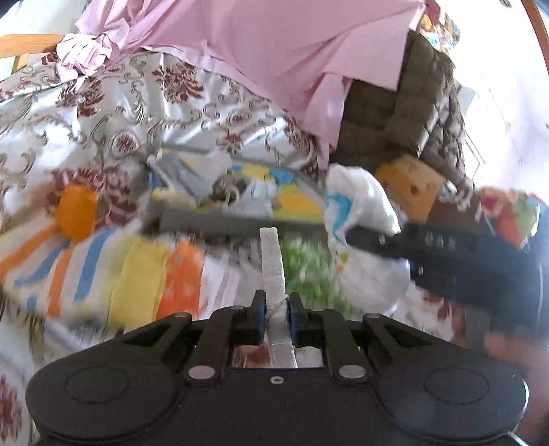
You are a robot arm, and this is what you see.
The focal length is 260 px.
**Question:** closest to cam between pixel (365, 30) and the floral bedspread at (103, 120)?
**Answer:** the floral bedspread at (103, 120)

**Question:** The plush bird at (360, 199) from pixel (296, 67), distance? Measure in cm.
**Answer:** 96.1 cm

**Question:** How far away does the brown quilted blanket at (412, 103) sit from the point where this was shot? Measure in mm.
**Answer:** 644 mm

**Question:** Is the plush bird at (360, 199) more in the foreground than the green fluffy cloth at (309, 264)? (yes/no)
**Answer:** yes

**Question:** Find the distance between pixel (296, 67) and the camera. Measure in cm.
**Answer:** 89.2 cm

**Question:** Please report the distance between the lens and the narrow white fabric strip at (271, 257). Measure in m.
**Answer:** 0.146 m

